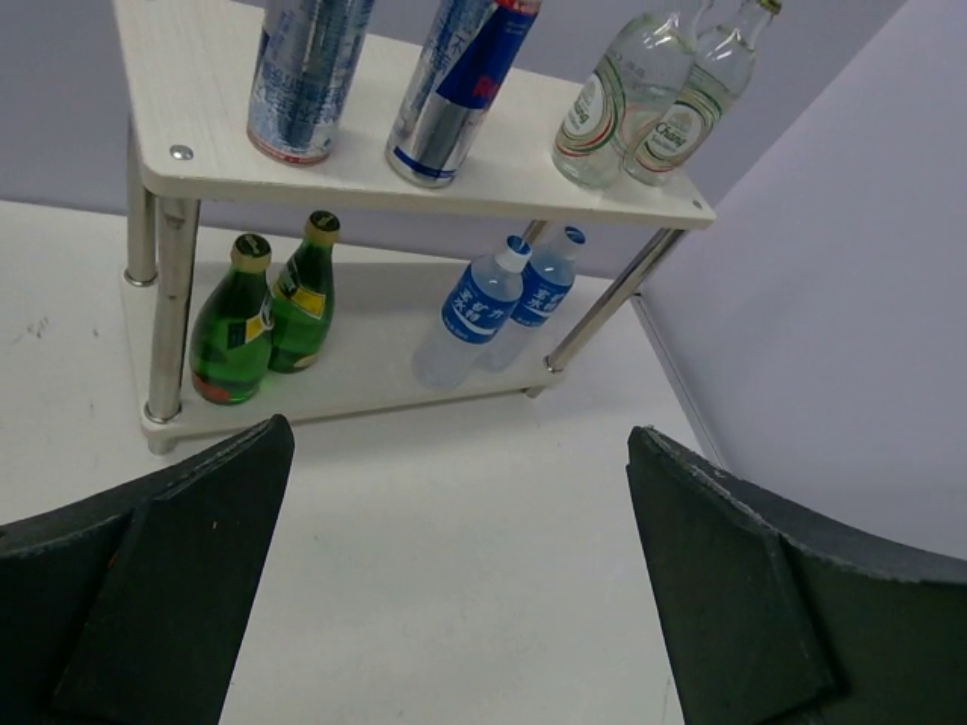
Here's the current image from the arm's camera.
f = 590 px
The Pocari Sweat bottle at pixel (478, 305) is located 426 millimeters from the end effector's fingertips.
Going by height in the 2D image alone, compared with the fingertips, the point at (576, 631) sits lower.
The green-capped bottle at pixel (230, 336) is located 389 millimeters from the end effector's fingertips.
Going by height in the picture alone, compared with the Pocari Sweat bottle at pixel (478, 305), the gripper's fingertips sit lower.
